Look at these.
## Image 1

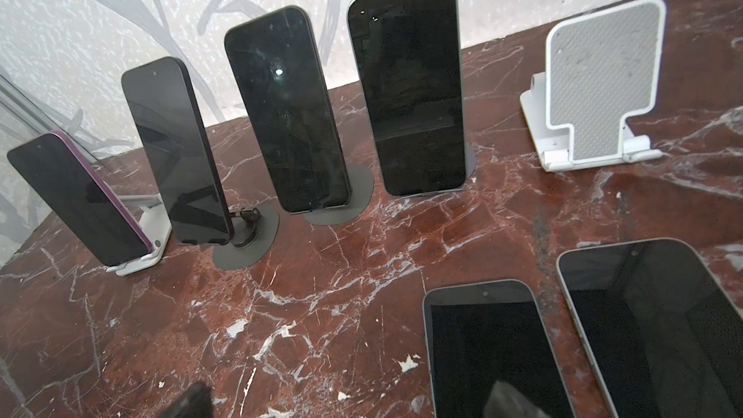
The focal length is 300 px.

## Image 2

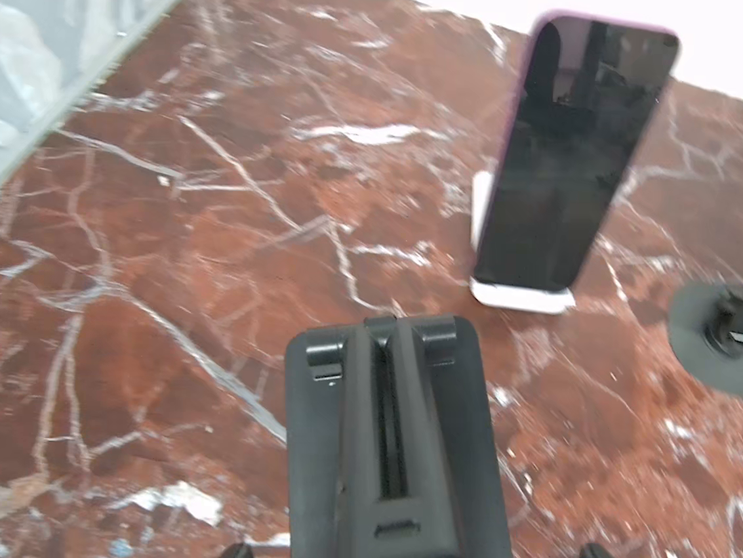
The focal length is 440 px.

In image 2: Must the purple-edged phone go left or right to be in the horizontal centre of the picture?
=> left
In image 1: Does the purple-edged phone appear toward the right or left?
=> left
